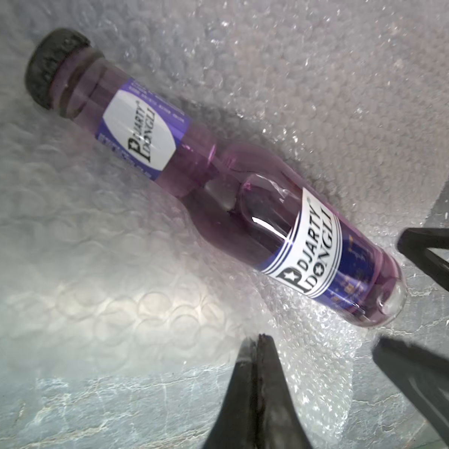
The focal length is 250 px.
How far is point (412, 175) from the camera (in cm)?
23.2
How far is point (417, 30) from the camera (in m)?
0.210
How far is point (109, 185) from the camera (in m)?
0.131
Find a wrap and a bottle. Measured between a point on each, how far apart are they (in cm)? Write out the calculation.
Wrap: pixel (327, 96), depth ≈ 17.9 cm
Bottle: pixel (229, 194), depth ≈ 10.3 cm
Difference in the image plane ≈ 9.4 cm
Depth difference = 17.9 − 10.3 = 7.6 cm
Distance = √(difference in the image plane² + depth difference²) = √(9.4² + 7.6²) = 12.1 cm
